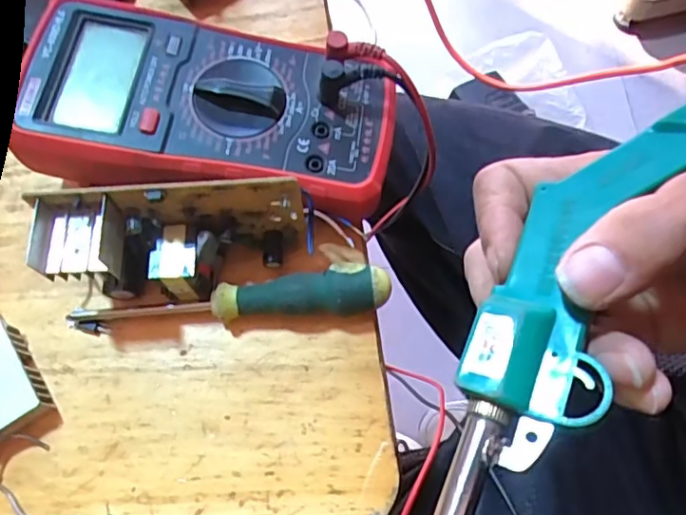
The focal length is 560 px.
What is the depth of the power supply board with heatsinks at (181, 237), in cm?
26.0
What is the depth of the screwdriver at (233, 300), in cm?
27.1
